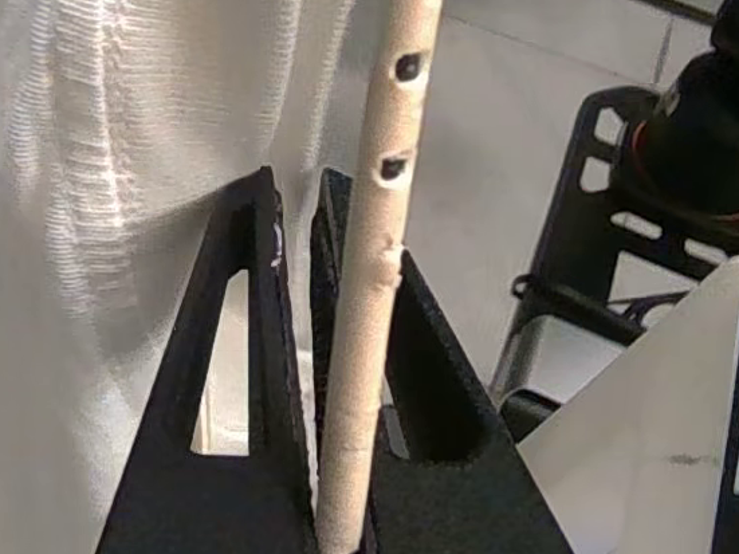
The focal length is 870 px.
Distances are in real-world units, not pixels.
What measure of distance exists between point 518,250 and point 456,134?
0.208 meters

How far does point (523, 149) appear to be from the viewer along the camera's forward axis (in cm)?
134.0

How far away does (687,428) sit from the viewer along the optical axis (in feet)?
0.879

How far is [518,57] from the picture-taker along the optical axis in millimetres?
1457

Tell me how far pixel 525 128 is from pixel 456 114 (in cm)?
10.5

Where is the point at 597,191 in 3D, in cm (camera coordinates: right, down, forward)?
(15.1, -5.9, 62.4)

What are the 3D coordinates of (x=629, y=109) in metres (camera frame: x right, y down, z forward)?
(0.181, -0.121, 0.655)

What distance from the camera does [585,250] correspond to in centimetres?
59.8

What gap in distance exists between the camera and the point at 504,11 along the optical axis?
4.957ft

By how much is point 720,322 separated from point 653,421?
38 millimetres

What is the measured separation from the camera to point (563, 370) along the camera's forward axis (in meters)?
0.526

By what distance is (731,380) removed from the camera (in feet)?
0.840

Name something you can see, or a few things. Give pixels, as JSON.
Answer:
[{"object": "wire", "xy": [385, 183]}]

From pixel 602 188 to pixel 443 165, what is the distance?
66.1 centimetres

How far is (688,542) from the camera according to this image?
0.238m

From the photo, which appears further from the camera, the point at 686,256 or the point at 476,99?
the point at 476,99
